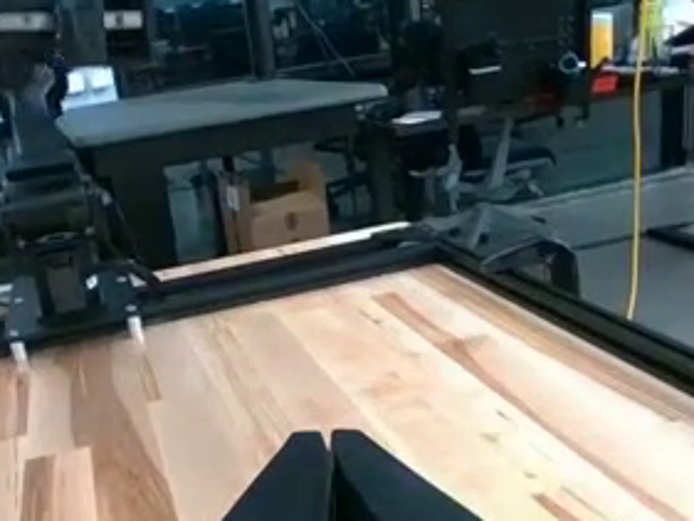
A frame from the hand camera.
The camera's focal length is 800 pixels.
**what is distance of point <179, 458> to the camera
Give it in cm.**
Roughly 49.2 cm.

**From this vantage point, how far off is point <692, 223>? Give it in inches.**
That's 147.2 in.

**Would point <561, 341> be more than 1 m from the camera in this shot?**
No.

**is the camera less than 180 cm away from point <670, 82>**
No.

